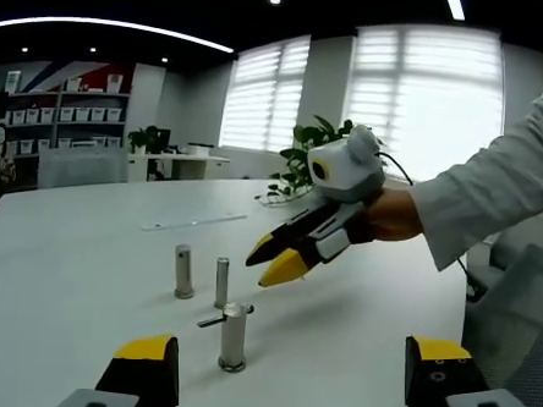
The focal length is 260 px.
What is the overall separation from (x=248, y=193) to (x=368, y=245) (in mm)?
587

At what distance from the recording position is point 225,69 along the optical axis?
428.6 centimetres

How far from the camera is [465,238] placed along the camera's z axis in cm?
23.6

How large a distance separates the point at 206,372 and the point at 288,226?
0.182 metres

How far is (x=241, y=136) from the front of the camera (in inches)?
156.75

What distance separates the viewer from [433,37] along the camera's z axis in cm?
190.2

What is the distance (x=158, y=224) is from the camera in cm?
54.5

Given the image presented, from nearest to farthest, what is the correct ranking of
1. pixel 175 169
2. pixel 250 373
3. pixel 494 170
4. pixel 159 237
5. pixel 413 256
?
pixel 250 373, pixel 494 170, pixel 159 237, pixel 413 256, pixel 175 169

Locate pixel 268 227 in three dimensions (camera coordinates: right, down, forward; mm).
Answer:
(-7, 60, 630)

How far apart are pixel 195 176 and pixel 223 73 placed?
7.283ft

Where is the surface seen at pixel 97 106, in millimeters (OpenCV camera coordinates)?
(-3345, -1916, 3870)

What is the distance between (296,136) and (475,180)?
839 millimetres

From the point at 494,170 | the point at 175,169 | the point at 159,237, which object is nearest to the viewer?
the point at 494,170

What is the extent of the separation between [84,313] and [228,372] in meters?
0.177

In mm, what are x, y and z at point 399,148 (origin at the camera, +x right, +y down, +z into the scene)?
(1247, -567, 2288)

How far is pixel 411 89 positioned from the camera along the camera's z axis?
7.051 feet

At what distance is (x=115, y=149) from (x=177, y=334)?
3.407ft

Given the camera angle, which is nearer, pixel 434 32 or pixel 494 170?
pixel 494 170

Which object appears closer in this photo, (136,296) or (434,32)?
(136,296)

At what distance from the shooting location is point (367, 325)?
0.911ft

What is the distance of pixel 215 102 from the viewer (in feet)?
14.566

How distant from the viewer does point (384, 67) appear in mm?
2334

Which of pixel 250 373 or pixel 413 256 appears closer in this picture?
pixel 250 373
